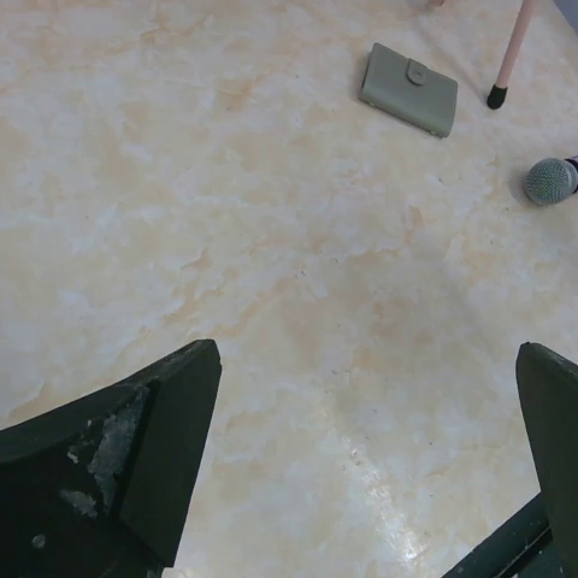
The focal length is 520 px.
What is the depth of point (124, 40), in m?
0.465
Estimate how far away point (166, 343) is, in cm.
38.4
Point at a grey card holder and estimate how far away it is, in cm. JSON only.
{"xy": [406, 89], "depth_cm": 54.5}
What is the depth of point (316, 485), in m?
0.387
